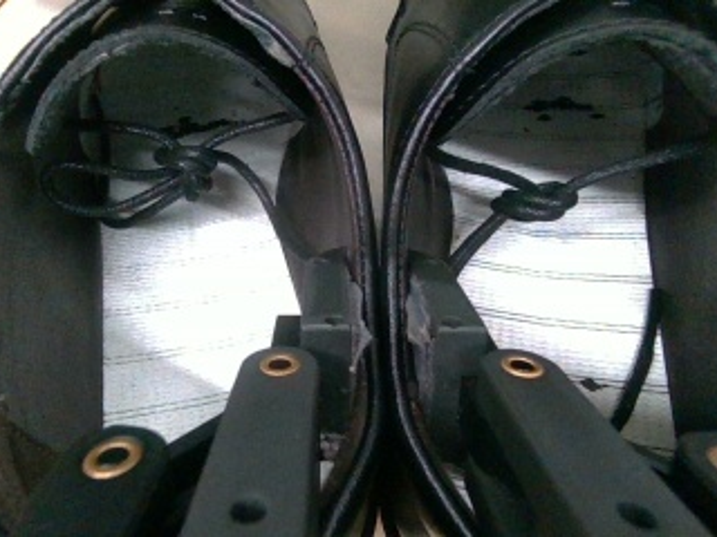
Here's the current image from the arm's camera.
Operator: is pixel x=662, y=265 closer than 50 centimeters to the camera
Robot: yes
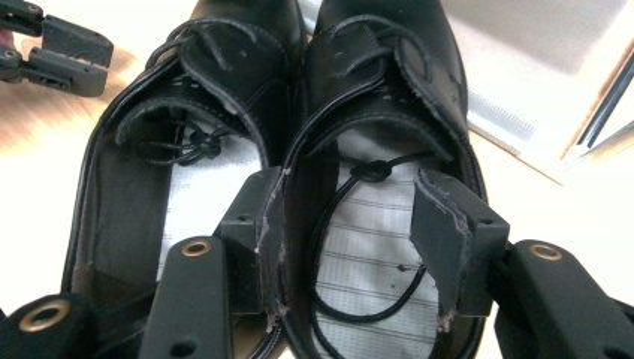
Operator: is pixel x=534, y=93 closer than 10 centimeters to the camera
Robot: no
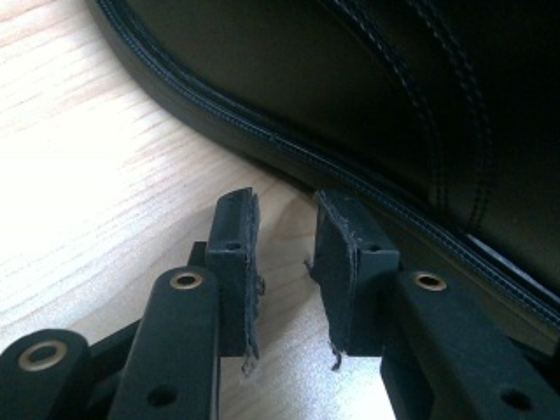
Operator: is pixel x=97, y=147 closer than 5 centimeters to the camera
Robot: no
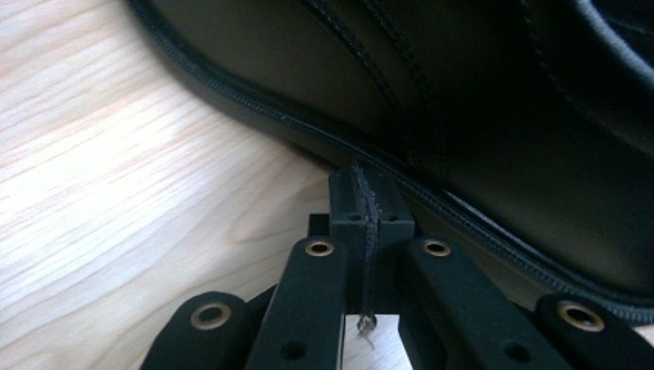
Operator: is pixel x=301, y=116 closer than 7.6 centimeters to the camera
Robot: no
